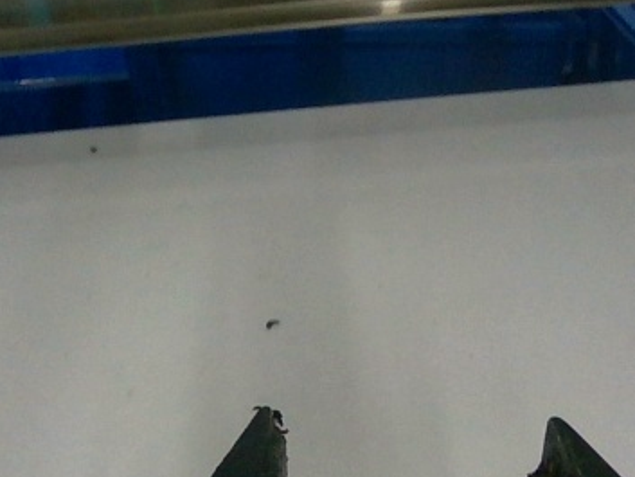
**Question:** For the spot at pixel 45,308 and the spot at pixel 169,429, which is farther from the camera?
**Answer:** The spot at pixel 45,308.

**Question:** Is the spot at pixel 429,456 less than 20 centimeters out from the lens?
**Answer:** No.

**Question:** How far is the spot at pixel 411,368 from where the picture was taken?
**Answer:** 33.0 centimeters.

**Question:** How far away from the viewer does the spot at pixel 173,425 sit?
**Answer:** 32.2 centimeters.

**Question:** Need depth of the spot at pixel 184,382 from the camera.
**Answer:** 33.8 centimeters.

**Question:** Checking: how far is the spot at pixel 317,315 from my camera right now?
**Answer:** 35.9 centimeters.

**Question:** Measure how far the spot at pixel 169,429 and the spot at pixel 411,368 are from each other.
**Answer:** 11.2 centimeters.

